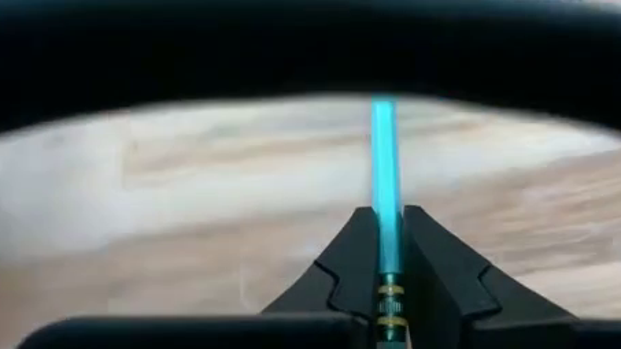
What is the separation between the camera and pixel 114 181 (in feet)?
0.48

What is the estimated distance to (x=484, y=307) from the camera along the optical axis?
0.06 meters

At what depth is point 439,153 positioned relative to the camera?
138 millimetres

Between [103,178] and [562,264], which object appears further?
[103,178]

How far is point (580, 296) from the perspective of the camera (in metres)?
0.12

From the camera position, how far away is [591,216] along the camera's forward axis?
0.405 feet

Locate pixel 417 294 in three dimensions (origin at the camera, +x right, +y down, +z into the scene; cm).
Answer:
(2.0, 2.2, 8.1)

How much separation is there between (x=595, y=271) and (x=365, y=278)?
8.5 centimetres

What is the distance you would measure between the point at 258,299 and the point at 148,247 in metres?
0.04

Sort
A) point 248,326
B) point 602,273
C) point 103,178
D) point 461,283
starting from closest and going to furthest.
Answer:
point 248,326, point 461,283, point 602,273, point 103,178

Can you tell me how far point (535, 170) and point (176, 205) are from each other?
11.2 centimetres

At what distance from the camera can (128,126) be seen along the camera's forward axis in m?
0.16

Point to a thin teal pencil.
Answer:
[381, 136]

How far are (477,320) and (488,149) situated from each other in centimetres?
9.2

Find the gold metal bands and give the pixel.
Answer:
[391,292]

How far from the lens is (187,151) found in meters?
0.15

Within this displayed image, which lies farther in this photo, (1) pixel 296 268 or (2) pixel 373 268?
(1) pixel 296 268

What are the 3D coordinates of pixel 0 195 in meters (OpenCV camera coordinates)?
(-0.097, 0.006, 0.150)

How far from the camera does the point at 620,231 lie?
0.396 ft
